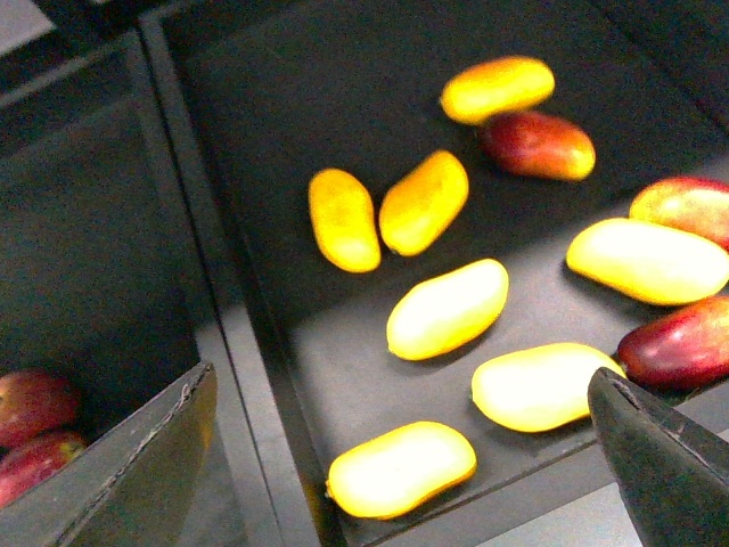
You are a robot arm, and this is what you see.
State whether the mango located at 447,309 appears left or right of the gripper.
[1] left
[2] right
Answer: 2
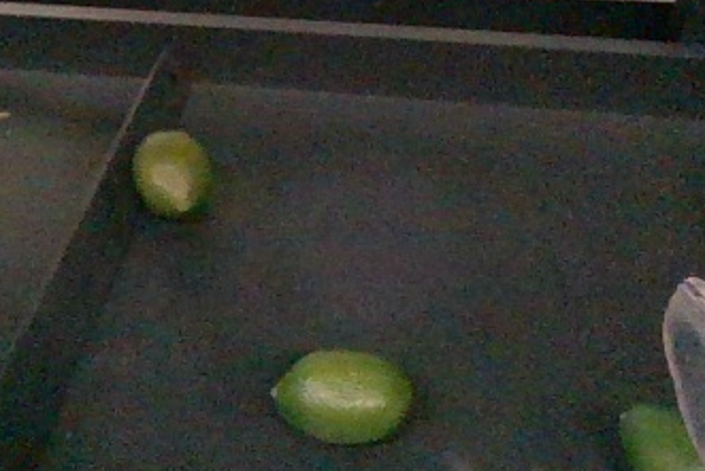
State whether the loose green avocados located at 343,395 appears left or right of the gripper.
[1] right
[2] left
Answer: 1
